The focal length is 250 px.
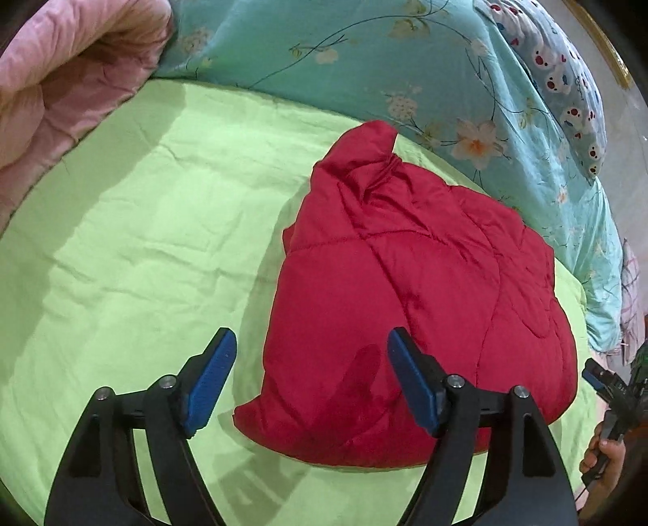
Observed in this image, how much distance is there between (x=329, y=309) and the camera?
0.134 metres

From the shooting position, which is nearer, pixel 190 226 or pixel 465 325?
pixel 465 325

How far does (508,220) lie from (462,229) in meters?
0.103

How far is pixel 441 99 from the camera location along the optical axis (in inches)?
11.14

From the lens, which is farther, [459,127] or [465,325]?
[459,127]

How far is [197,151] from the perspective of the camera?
0.252 metres

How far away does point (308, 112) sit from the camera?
326mm

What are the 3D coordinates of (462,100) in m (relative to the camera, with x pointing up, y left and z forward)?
(0.255, -0.234, 0.271)

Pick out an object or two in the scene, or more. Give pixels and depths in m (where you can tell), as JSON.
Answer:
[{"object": "lime-green bedsheet", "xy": [130, 227], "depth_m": 0.188}, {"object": "teal floral duvet", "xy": [405, 53]}, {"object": "red quilted jacket", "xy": [409, 300], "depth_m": 0.139}, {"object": "pink quilt", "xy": [61, 81]}]

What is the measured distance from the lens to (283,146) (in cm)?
29.5

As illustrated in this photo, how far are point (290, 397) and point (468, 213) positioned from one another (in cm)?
24.1

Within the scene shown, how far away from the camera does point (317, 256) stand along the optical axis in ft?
0.493

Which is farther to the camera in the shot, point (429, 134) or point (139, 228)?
point (429, 134)

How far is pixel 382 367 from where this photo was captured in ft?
0.388

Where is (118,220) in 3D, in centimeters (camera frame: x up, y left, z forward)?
(4.2, 18.7, 18.6)

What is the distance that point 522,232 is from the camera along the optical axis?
0.227 meters

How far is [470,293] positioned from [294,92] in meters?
0.359

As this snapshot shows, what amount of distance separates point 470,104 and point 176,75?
481 millimetres
